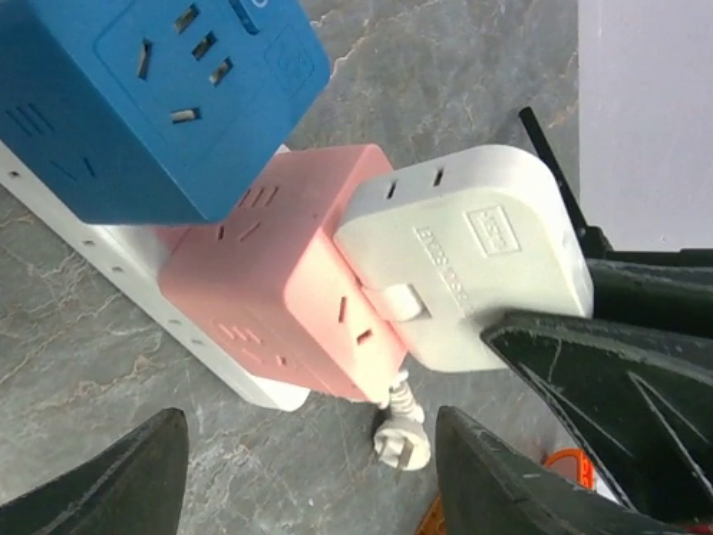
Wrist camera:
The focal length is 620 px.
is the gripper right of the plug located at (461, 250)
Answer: Nope.
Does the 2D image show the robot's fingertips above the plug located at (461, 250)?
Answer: Nope.
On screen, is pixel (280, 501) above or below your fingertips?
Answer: Below.
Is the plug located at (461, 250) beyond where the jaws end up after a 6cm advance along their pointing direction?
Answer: Nope.
